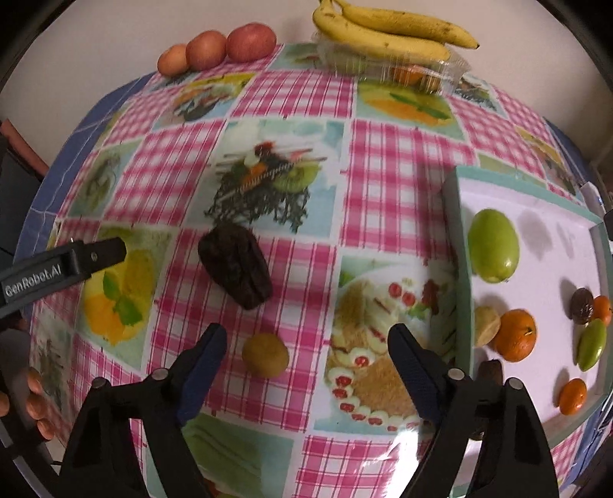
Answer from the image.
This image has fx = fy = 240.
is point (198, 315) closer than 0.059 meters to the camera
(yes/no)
No.
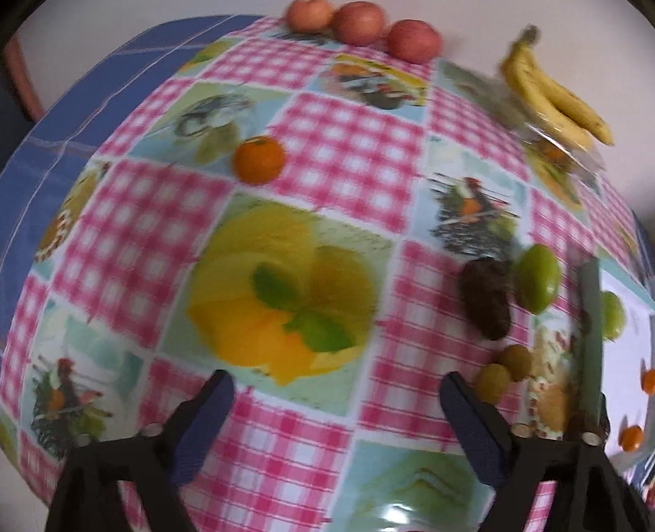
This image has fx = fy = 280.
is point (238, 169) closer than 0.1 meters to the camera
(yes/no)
No.
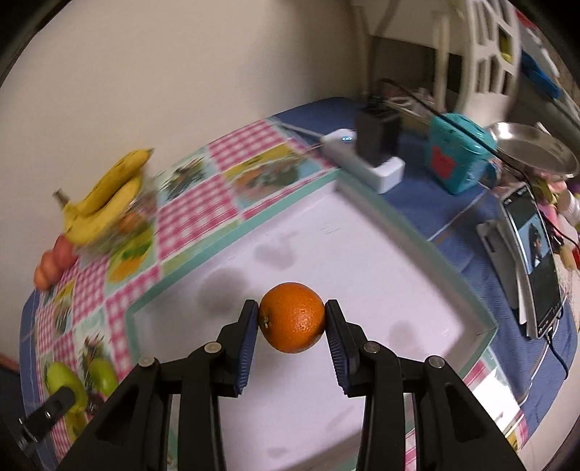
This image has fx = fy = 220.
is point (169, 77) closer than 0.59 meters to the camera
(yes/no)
Yes.
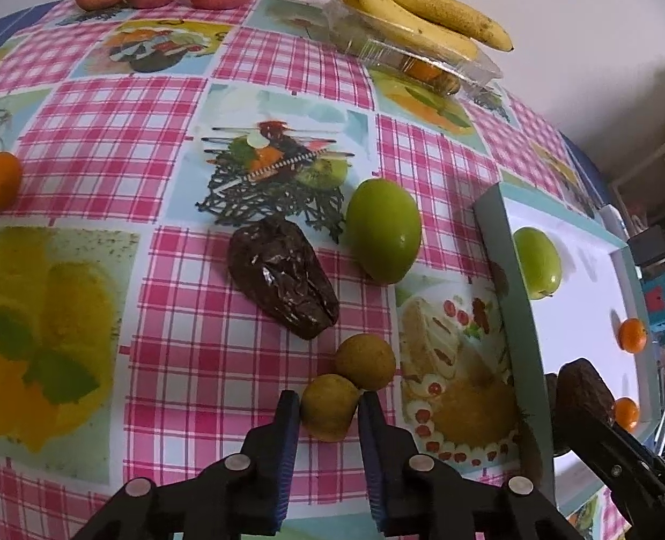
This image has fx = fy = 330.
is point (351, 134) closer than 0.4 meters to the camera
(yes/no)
Yes.
